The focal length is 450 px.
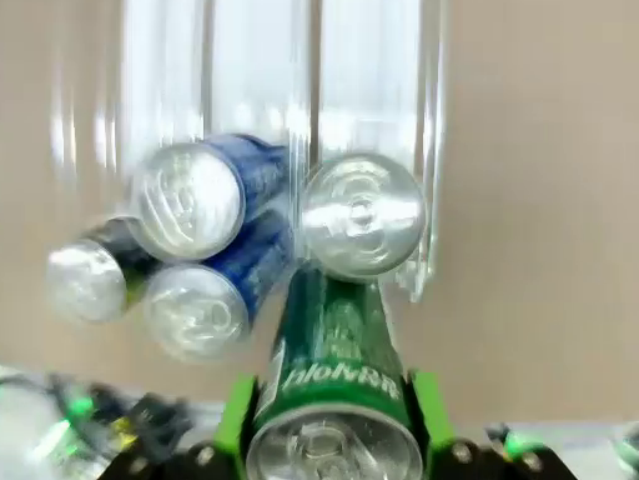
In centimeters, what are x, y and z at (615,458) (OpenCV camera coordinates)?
(39.5, 29.2, 46.9)

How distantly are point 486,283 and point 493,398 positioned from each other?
0.108m

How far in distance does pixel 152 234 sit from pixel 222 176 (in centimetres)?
4.2

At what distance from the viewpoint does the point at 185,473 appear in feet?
0.304

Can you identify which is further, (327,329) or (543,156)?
(543,156)

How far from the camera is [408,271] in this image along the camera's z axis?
13.01 inches

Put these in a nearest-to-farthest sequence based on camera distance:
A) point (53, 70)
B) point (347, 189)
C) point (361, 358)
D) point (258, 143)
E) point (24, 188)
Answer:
point (361, 358), point (347, 189), point (258, 143), point (53, 70), point (24, 188)

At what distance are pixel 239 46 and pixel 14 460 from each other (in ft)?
1.954

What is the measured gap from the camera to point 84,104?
1.071 ft

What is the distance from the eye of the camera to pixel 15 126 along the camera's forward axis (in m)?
0.340

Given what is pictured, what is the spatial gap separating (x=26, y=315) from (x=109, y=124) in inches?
8.69

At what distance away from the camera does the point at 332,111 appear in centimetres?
30.0

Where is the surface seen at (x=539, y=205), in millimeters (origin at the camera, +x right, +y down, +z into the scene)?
(161, -26, 307)

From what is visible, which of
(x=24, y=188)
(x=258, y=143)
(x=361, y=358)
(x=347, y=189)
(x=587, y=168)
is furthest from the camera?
(x=24, y=188)

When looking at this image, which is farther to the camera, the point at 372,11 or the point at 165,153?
the point at 372,11

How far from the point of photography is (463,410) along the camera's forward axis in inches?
14.15

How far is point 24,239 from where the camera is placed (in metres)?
0.369

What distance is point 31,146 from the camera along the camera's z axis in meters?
0.343

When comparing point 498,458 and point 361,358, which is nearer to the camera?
point 498,458

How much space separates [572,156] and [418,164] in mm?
116

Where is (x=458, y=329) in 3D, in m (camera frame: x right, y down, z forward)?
(0.109, 0.070, 0.341)

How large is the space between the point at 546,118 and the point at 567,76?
3.6 cm

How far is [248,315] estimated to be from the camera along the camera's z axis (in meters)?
0.202
